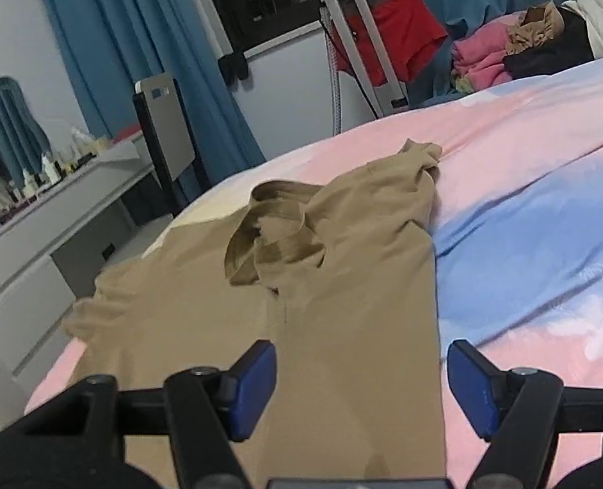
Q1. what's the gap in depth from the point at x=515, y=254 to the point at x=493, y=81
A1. 3.0 ft

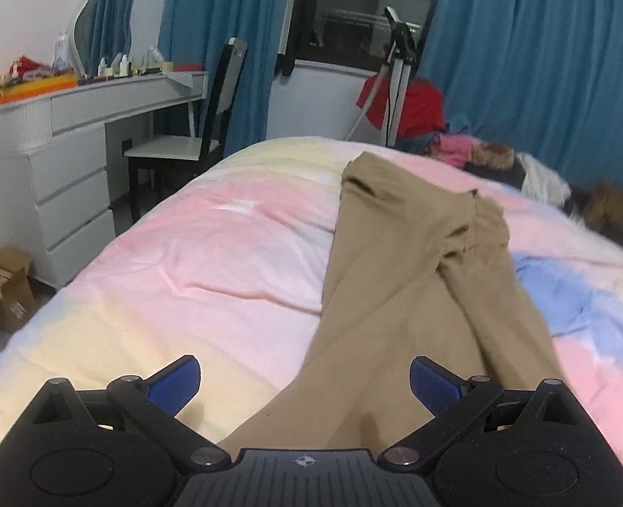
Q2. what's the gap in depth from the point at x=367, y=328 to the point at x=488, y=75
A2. 3.7 ft

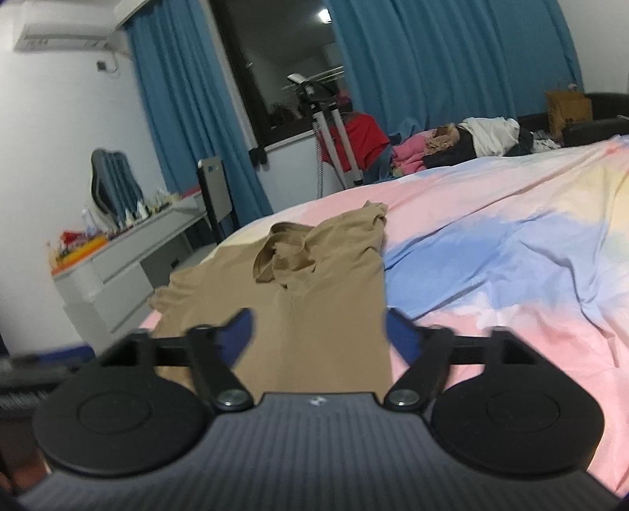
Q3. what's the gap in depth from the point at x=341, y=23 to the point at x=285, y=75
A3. 1.4 ft

